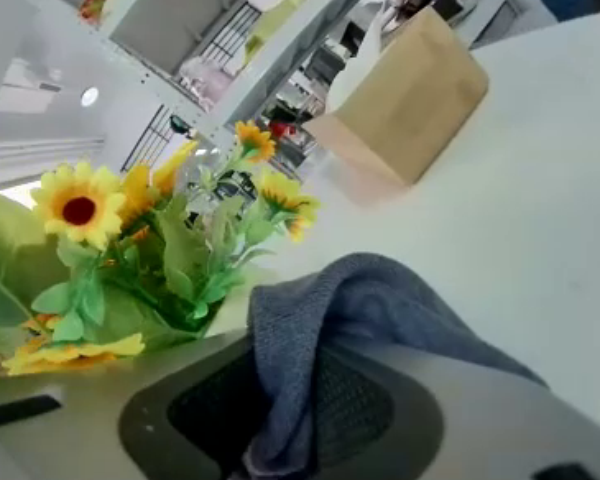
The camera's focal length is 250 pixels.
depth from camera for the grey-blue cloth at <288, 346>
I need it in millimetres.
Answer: 87 millimetres
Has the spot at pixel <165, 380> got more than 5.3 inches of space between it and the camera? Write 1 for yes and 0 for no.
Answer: 0
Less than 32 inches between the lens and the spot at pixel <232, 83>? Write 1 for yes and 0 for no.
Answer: 1
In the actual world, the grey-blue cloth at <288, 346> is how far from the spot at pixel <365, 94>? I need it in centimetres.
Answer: 15.7 centimetres
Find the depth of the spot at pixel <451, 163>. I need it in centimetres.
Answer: 16.0 centimetres
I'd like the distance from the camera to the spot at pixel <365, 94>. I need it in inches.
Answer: 5.9 inches
